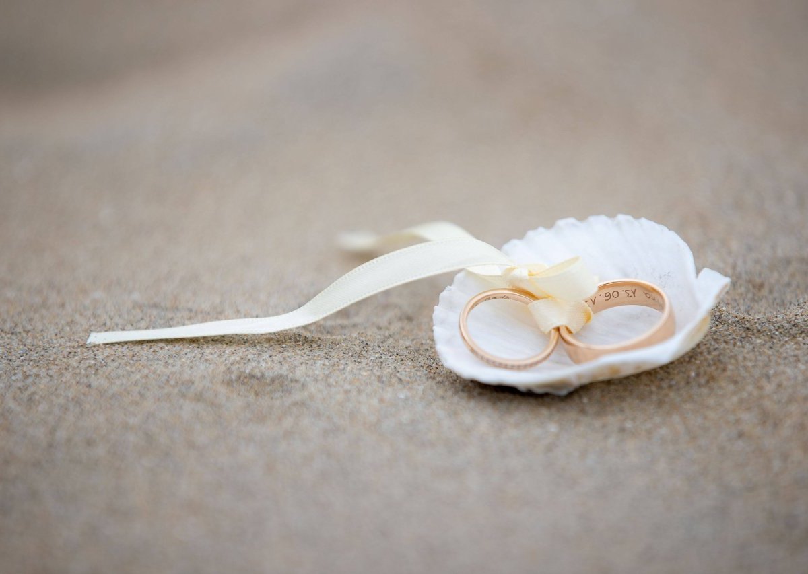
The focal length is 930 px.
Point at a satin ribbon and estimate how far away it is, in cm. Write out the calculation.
Position in the image: (407, 270)
Endpoints: (91, 334), (580, 266)
Span in pixels = sqrt((580 - 91)^2 + (334 - 266)^2) = 494 px
Physical span: about 9.6 cm
Depth = focal length * physical span / span in pixels = 930 * 9.6 / 494 = 18.1 cm
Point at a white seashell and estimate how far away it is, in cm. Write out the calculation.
Position in the image: (621, 324)
Endpoints: (435, 344), (716, 271)
Span in pixels = sqrt((716 - 435)^2 + (344 - 271)^2) = 290 px
Physical span: about 5.5 cm
Depth = focal length * physical span / span in pixels = 930 * 5.5 / 290 = 17.6 cm
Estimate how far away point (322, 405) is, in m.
0.166
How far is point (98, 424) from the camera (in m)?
0.163
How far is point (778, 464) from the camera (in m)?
0.149
